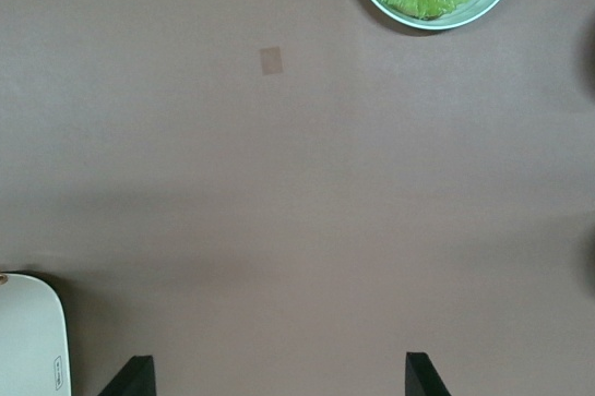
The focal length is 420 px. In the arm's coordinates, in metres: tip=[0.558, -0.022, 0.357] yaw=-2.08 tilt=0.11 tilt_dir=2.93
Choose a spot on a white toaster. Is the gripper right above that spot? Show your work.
White toaster: pixel (13, 369)
Spot straight below the gripper: (290, 195)
Gap right in the picture ≈ -0.286 m
Gap up in the picture ≈ -0.150 m
Picture right, in the arm's axes = (cos(yaw), sin(yaw)) = (cos(-2.08), sin(-2.08)) = (-0.487, -0.873)
Picture up, in the arm's axes = (-sin(yaw), cos(yaw)) = (0.873, -0.487)
Move = gap right × picture right + gap up × picture up = -0.286 × (-0.487, -0.873) + (-0.150) × (0.873, -0.487) = (0.008, 0.323) m
New position = tip + move = (0.558, -0.022) + (0.008, 0.323) = (0.566, 0.301) m
Length of the move = √(0.008² + 0.323²) = 0.323 m
Lined up (within 0.02 m)? 0.323 ≥ 0.02, so no
